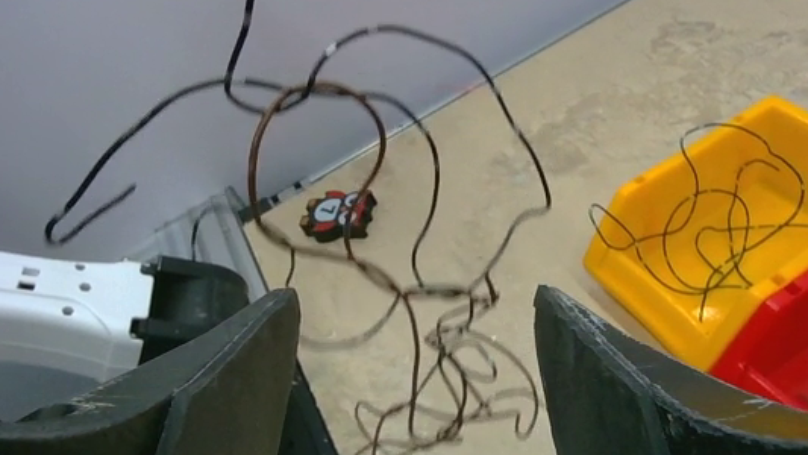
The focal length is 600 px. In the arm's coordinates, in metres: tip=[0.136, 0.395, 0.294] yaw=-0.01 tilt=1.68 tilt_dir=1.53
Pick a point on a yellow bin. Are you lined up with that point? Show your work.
Yellow bin: pixel (704, 273)
Going straight down, the gripper lands: below the image
Offset right in the image ≈ 0.136 m
Offset up in the image ≈ 0.197 m
Image right, in the arm's axes = (cos(yaw), sin(yaw)) = (cos(-0.01), sin(-0.01)) = (1.000, -0.010)
Image up, in the arm's axes = (-sin(yaw), cos(yaw)) = (0.010, 1.000)
Move = offset right × image right + offset up × image up = 0.136 × (1.000, -0.010) + 0.197 × (0.010, 1.000) = (0.138, 0.196) m
Goal = tip + move = (0.136, 0.395) + (0.138, 0.196) = (0.274, 0.591) m
Distance to move = √(0.138² + 0.196²) = 0.240 m
Lined up (within 0.02 m)? 0.240 ≥ 0.02, so no
